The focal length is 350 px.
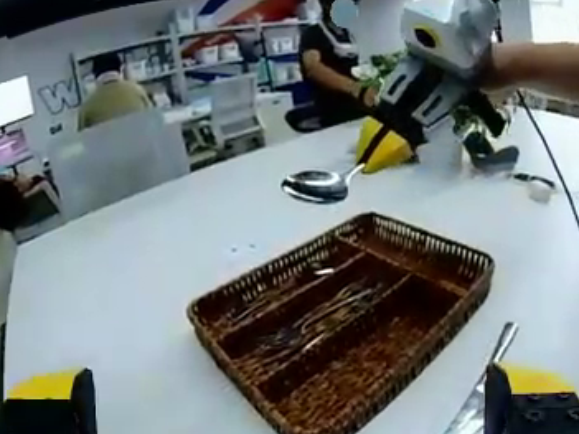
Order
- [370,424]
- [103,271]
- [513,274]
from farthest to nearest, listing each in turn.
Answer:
[103,271]
[513,274]
[370,424]

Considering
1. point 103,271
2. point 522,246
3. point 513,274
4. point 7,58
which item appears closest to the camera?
point 513,274

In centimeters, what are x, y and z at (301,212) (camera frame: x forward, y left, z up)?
(75.2, -2.5, 1.1)

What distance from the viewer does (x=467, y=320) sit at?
38.7cm

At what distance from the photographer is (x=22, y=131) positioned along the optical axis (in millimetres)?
2220

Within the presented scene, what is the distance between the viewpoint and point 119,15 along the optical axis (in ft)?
13.912

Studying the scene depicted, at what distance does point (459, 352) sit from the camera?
0.351 metres

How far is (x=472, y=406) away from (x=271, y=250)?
0.431m

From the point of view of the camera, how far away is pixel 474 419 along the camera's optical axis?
0.268m

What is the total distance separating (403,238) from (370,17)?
6.487 metres

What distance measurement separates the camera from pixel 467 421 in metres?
0.269

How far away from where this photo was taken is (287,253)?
0.516 metres

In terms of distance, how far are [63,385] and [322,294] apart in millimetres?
398

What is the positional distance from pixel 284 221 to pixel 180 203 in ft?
1.131

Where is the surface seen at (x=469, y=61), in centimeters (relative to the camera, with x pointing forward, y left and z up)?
(24.6, -15.2, 13.1)

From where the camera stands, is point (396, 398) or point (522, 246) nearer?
point (396, 398)

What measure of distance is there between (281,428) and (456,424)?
172mm

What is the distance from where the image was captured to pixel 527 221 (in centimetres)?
57.3

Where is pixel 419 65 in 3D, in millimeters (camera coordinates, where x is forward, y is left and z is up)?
(296, -125, 145)

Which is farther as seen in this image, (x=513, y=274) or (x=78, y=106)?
(x=78, y=106)

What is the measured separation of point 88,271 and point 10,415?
0.679m

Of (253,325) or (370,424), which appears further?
(253,325)

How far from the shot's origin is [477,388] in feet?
0.984
